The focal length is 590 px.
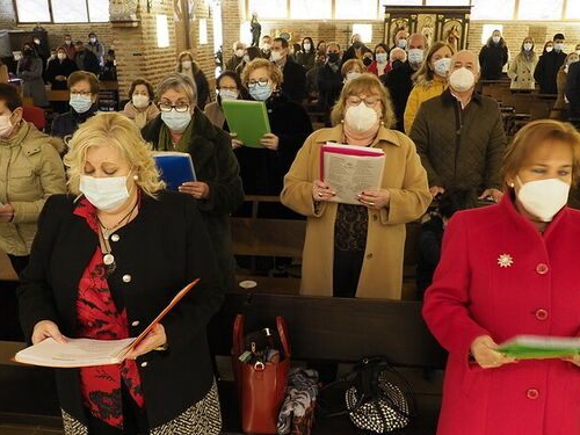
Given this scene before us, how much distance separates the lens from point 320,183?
281 cm

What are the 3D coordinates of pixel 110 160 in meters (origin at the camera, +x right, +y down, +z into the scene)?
(-0.59, -0.19, 1.93)

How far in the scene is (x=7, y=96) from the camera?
3.26m

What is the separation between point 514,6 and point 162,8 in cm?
1493

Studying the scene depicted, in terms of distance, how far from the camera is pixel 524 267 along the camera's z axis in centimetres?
179

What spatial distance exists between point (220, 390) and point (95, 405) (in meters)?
0.92

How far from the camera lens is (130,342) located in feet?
5.89

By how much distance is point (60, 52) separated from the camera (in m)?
13.2

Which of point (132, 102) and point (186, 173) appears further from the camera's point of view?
point (132, 102)

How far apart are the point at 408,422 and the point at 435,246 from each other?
0.99 m

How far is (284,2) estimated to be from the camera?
2166 cm

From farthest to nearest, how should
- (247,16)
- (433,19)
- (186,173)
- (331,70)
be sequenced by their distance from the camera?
1. (247,16)
2. (433,19)
3. (331,70)
4. (186,173)

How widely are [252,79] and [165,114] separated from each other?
5.15ft

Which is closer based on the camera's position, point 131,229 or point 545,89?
point 131,229

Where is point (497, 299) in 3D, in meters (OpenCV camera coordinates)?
(0.64, 0.26, 1.82)

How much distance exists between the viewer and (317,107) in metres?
10.4

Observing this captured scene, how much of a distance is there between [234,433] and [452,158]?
7.32ft

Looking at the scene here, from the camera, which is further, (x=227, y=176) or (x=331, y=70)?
(x=331, y=70)

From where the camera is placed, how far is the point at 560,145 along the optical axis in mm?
1768

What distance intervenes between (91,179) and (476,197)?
8.01ft

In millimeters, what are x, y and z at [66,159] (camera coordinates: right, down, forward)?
(-766, -199, 2014)

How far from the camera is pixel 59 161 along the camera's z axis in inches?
131

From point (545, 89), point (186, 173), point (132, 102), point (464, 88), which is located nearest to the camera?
point (186, 173)
